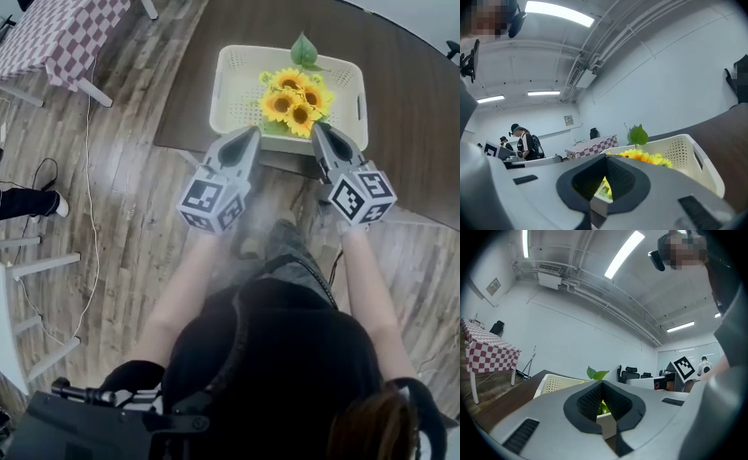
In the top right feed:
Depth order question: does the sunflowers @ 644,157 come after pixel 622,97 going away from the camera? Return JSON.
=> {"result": false}
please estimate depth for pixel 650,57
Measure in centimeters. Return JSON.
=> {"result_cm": 138.0}
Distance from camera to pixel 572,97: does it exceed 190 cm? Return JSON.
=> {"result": true}
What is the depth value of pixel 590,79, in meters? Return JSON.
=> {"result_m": 2.677}
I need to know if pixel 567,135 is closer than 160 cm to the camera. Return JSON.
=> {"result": false}
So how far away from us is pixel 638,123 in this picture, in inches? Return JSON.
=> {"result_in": 74.5}
